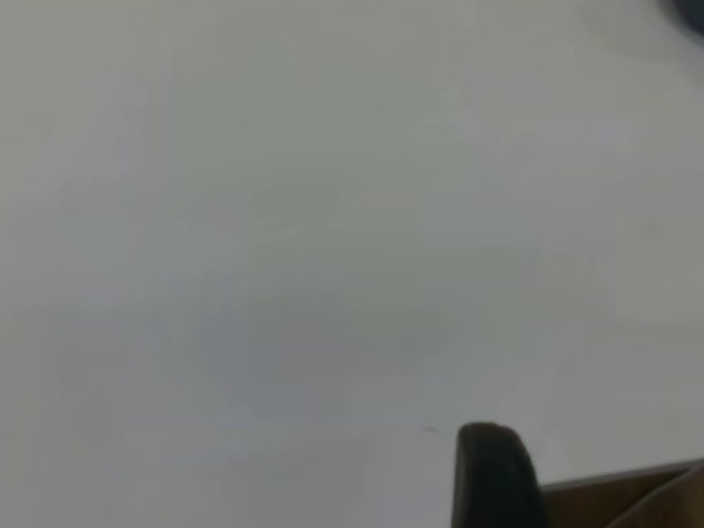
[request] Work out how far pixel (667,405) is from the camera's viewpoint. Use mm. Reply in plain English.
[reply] Pixel (667,405) has a depth from the camera of 476 millimetres.
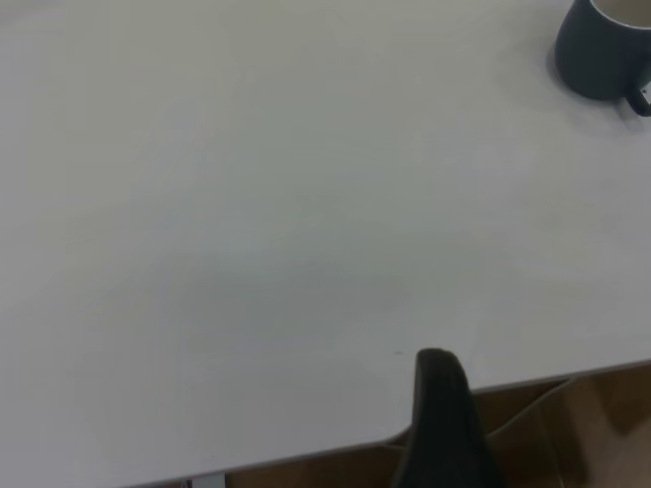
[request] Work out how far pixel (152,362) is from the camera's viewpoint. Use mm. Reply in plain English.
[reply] Pixel (152,362) has a depth from the camera of 469 millimetres.
